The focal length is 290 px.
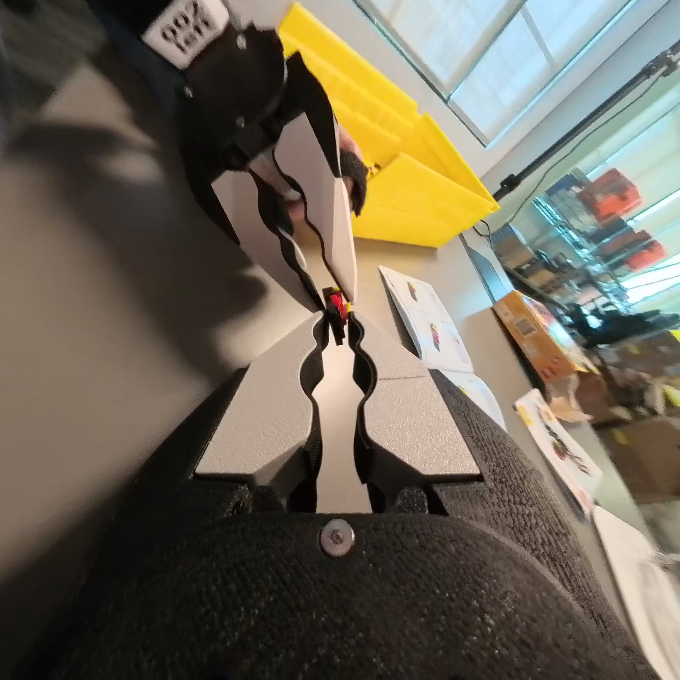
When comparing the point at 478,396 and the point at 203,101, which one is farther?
the point at 478,396

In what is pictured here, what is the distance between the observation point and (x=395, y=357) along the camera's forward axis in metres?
0.101

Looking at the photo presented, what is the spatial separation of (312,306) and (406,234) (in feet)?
0.903

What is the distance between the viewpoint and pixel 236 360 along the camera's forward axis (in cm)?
17.2

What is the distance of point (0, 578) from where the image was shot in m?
0.089

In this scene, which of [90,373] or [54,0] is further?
[54,0]

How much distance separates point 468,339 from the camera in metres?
0.384

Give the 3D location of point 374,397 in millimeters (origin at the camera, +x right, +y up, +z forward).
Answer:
(10, -17, 84)

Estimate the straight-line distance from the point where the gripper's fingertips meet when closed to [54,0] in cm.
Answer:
232.7

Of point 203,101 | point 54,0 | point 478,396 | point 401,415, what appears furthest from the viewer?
point 54,0

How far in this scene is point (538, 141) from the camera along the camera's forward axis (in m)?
2.761

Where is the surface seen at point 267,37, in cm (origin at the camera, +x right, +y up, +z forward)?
(-3.8, 15.9, 15.0)

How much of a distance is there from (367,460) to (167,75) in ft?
1.024

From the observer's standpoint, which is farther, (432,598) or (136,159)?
(136,159)

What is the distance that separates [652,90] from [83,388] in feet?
13.592

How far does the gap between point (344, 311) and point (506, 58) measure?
11.611 feet

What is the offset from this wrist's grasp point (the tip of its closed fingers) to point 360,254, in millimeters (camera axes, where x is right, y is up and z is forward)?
(24, 83, 171)

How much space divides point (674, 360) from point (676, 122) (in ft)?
8.387

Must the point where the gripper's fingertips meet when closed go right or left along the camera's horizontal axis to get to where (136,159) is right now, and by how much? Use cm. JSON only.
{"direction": "left", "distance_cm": 14.4}

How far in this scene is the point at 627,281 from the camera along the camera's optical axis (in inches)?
183.06

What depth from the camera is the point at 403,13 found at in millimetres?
2069

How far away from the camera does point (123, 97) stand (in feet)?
0.738

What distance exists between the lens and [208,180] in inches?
6.63

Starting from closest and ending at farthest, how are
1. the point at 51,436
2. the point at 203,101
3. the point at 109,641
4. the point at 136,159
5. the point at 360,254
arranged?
the point at 109,641, the point at 51,436, the point at 203,101, the point at 136,159, the point at 360,254

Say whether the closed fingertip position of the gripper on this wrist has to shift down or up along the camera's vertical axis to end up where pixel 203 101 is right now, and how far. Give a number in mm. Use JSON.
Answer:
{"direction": "up", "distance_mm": 121}

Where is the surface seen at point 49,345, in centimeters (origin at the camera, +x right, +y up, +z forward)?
(-12.6, -0.3, 12.4)

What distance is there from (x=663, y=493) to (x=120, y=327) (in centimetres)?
299.8
